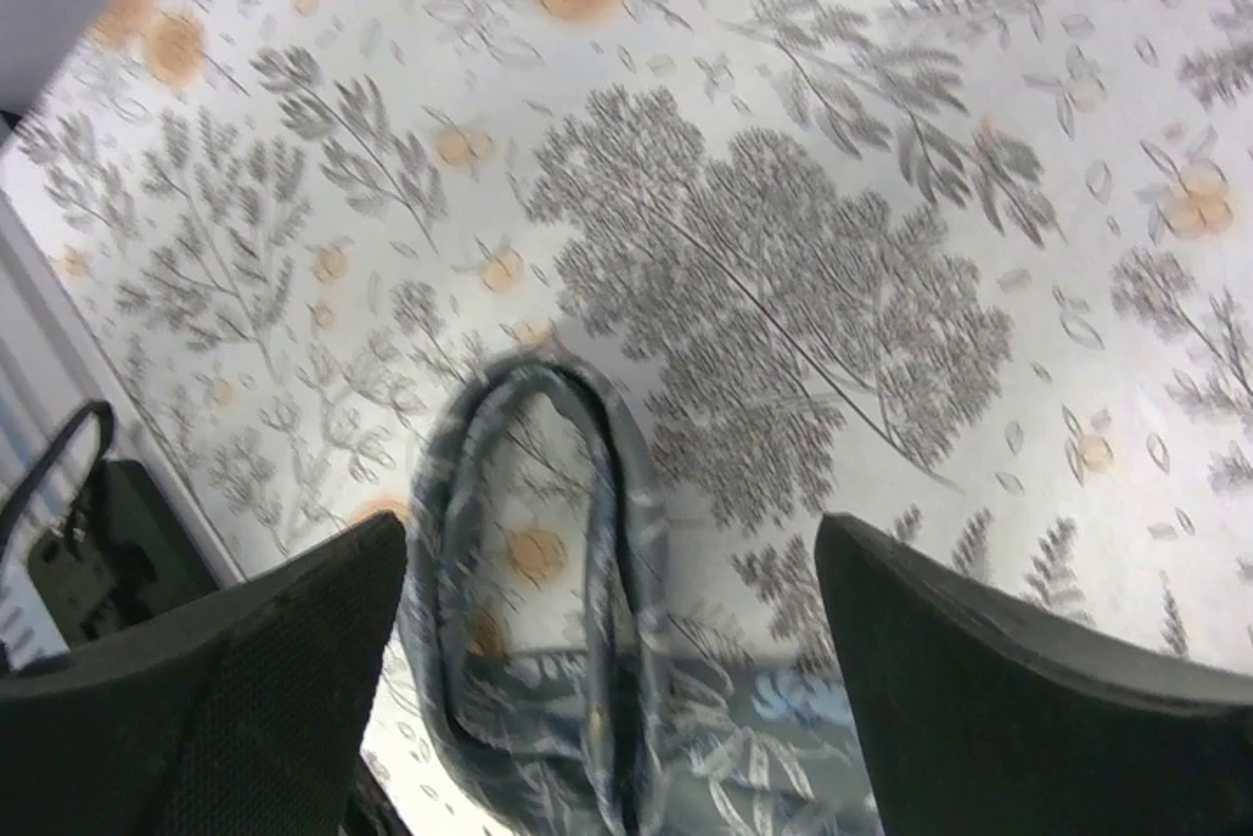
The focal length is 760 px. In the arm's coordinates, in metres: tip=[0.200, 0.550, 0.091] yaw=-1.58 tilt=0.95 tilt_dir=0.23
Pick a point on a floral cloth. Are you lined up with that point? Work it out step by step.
Floral cloth: at (925, 236)
Spot straight below the gripper: (702, 494)
Gap right in the image ~ 0.063 m
Gap up in the image ~ 0.072 m
Image right, in the arm's axes = (cos(yaw), sin(yaw)) = (cos(-1.58), sin(-1.58)) = (-0.009, -1.000)
Image up, in the arm's axes = (-sin(yaw), cos(yaw)) = (1.000, -0.009)
Move = gap right * image right + gap up * image up = 0.063 * (-0.009, -1.000) + 0.072 * (1.000, -0.009) = (0.071, -0.064) m
Goal = tip + move = (0.200, 0.550) + (0.071, -0.064) = (0.271, 0.486) m
Distance to move = sqrt(0.071**2 + (-0.064)**2) = 0.096 m
Lined up (within 0.02 m)? 0.096 >= 0.02, so no
